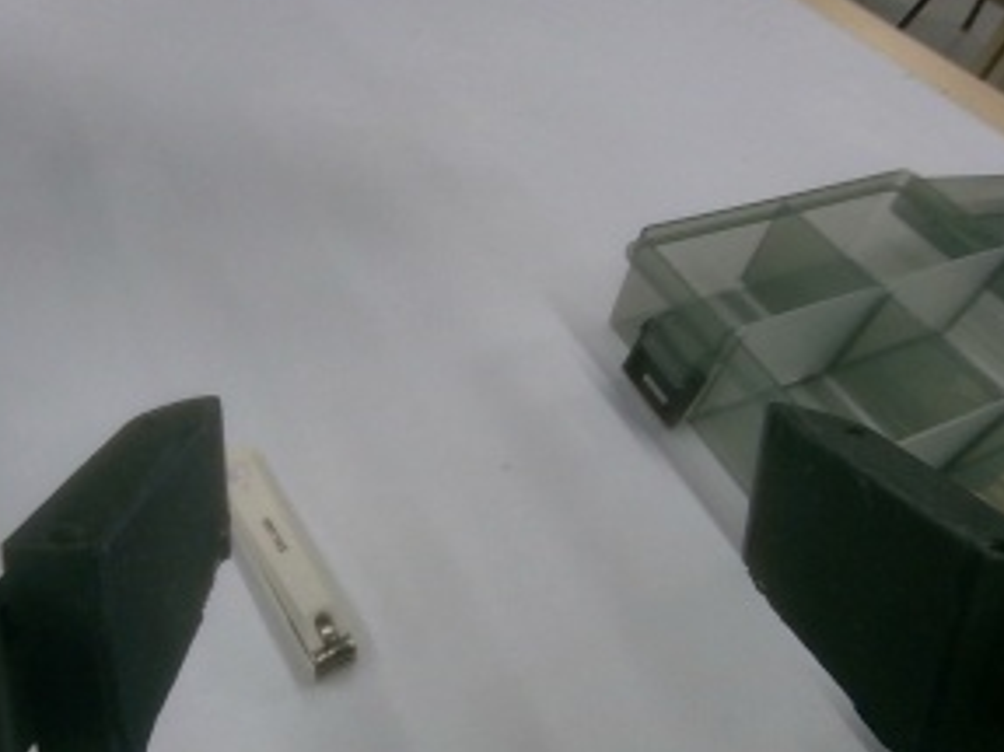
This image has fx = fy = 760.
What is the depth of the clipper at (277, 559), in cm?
19.5
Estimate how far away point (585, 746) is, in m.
0.180
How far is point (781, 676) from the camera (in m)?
0.196
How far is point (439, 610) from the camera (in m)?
0.198
